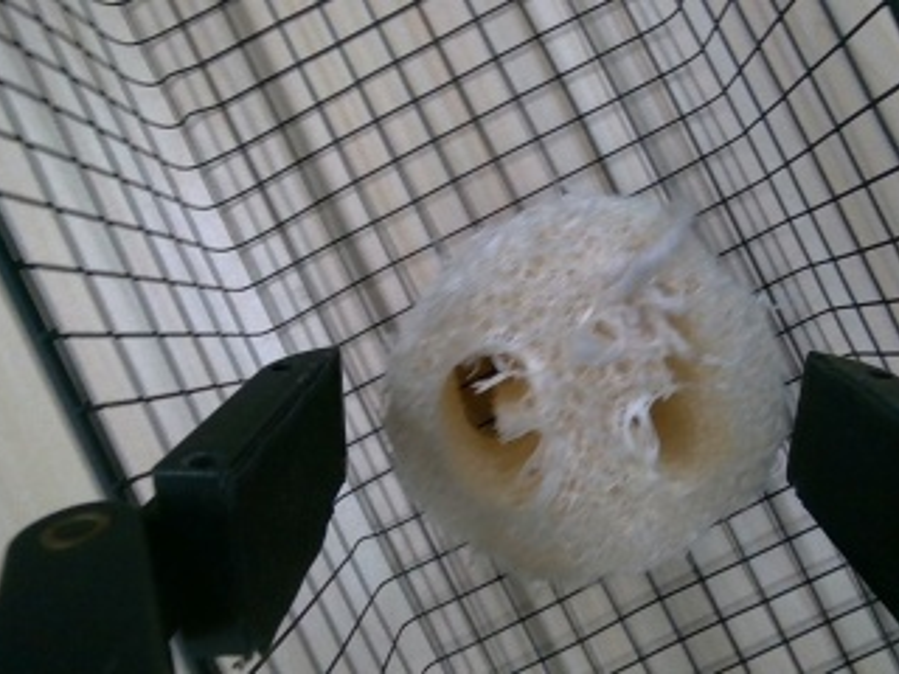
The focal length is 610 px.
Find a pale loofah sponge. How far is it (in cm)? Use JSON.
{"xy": [588, 417], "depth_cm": 9.2}
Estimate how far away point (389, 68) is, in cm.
17.4
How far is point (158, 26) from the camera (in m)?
0.177
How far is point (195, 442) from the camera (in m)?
0.068
